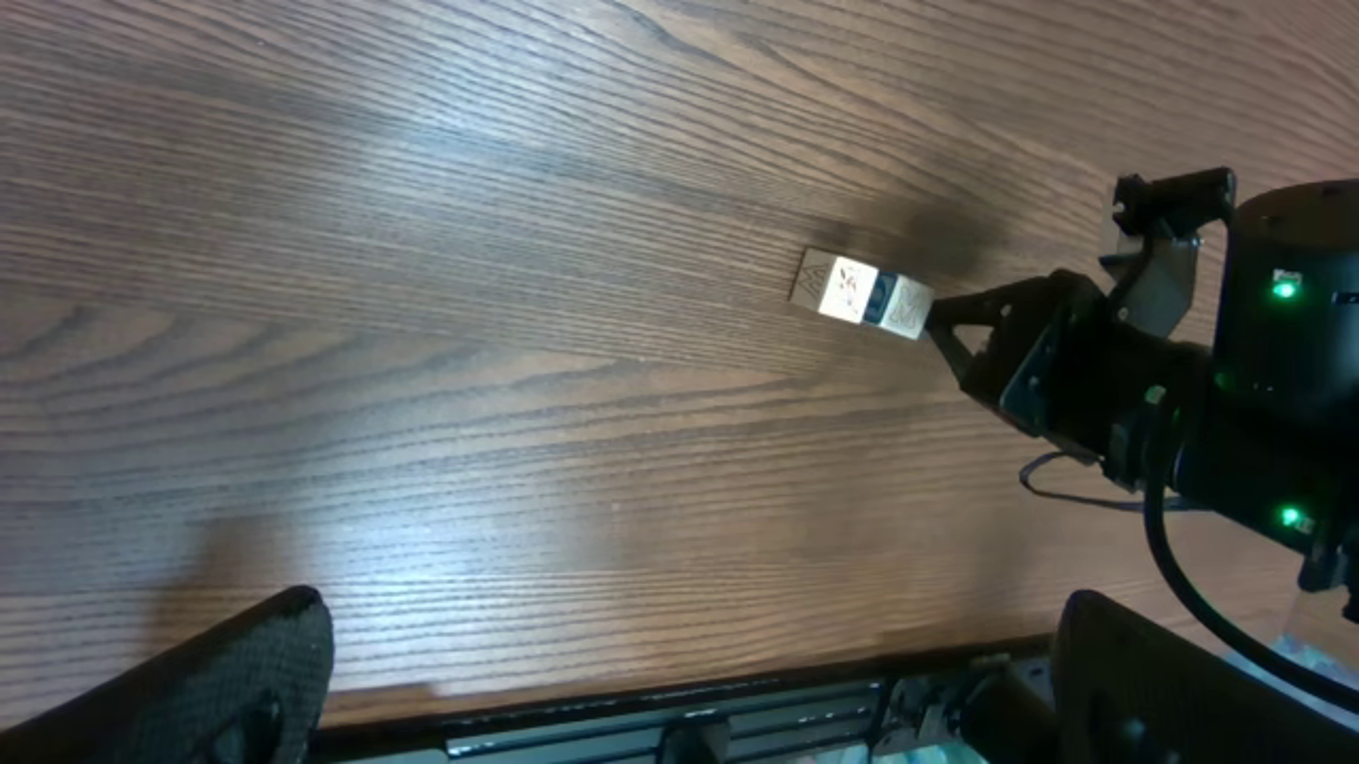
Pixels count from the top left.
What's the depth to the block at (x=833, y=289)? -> About 35.2 cm.
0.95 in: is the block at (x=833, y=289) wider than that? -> Yes.
